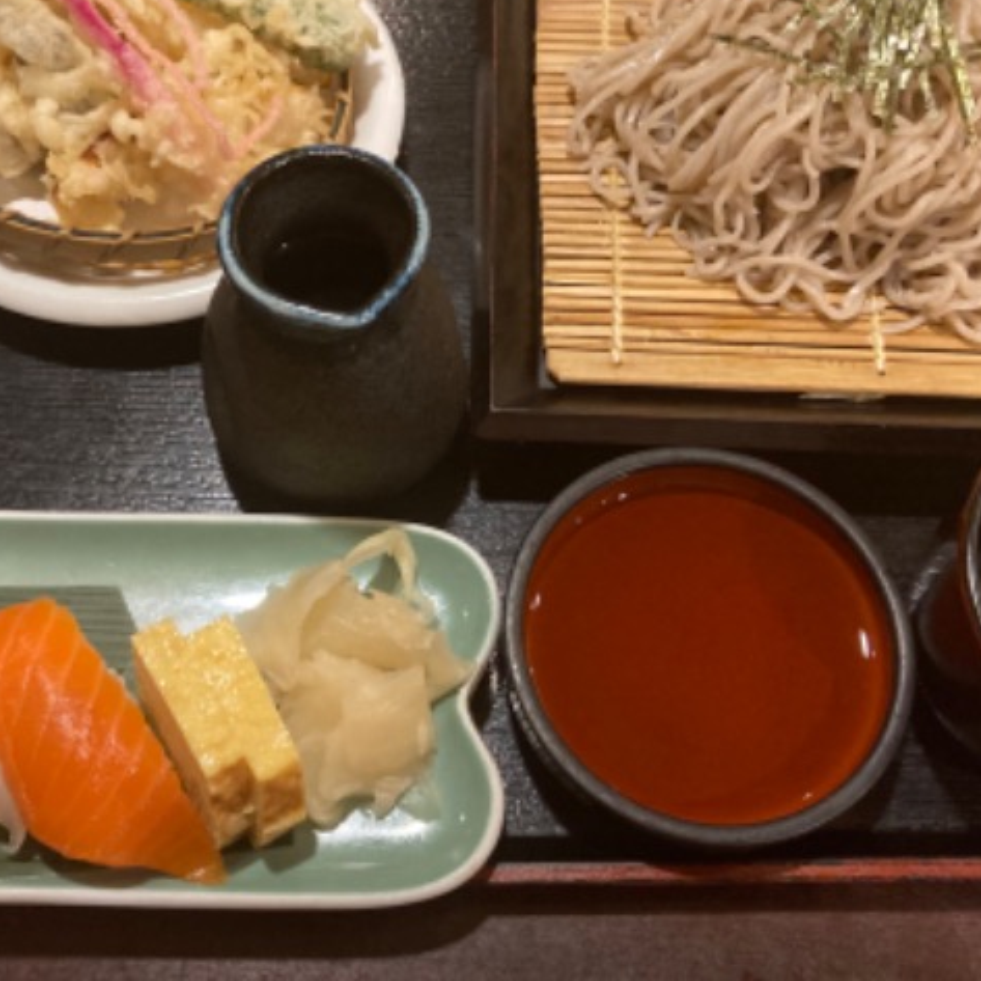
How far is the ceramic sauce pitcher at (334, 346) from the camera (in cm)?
32.5
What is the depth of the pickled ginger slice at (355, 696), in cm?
32.5
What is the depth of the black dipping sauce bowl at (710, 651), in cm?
33.1
